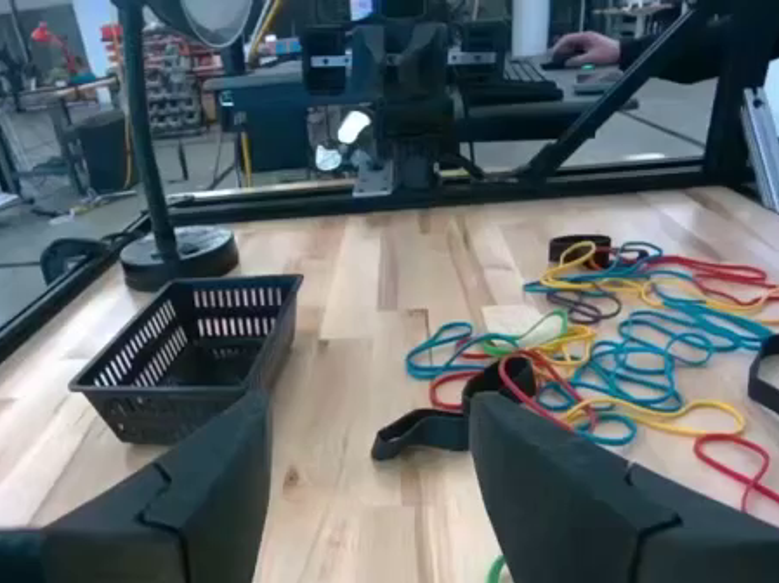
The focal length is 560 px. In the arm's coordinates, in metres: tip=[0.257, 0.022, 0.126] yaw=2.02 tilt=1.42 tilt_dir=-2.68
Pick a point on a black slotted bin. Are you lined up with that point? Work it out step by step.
Black slotted bin: at (200, 349)
Spot straight below the gripper: below the image
Gap right in the image: about -0.136 m
Gap up in the image: about 0.326 m
Image right, in the arm's axes = (cos(yaw), sin(yaw)) = (cos(2.02), sin(2.02)) = (-0.434, 0.901)
Image up, in the arm's axes = (-sin(yaw), cos(yaw)) = (-0.901, -0.434)
Move = gap right * image right + gap up * image up = -0.136 * (-0.434, 0.901) + 0.326 * (-0.901, -0.434) = (-0.235, -0.264) m
New position = tip + move = (0.257, 0.022) + (-0.235, -0.264) = (0.022, -0.242) m
Distance to move = sqrt((-0.235)^2 + (-0.264)^2) = 0.353 m
Lined up (within 0.02 m)? 0.353 >= 0.02, so no
